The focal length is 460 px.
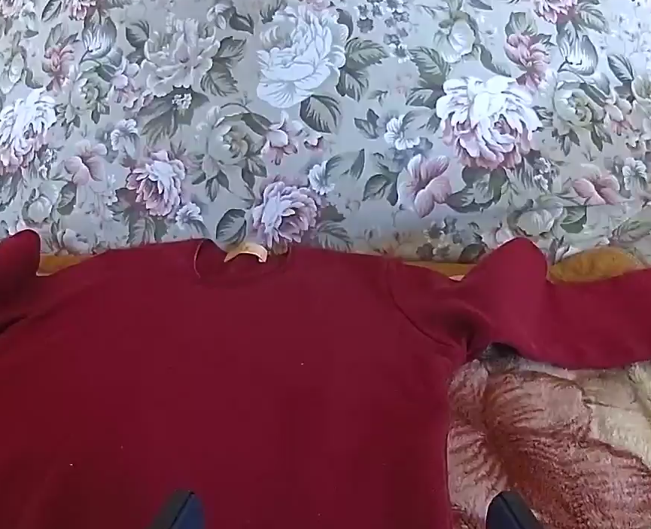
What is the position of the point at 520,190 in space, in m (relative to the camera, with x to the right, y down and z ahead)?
(0.208, -0.089, 0.474)

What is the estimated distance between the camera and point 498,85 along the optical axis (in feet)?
1.607

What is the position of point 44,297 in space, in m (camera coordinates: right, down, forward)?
(-0.274, 0.017, 0.395)

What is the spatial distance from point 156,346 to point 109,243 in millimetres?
275

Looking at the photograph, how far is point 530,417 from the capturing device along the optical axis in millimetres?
250

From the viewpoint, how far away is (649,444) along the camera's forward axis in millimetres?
219

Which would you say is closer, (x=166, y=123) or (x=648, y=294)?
(x=648, y=294)

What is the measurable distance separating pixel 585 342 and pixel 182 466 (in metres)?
0.296

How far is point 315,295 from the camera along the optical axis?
1.274ft

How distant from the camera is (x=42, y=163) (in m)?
0.529

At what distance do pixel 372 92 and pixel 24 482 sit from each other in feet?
1.594

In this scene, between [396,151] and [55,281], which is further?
[396,151]

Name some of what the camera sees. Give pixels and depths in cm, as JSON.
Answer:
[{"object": "flower-patterned blanket", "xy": [621, 484], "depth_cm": 19.3}]

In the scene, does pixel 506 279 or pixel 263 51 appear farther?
pixel 263 51

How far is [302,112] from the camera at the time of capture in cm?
50.6

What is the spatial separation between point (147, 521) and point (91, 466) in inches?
2.01

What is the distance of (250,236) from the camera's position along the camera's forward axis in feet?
1.695

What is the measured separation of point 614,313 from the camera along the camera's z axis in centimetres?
33.9
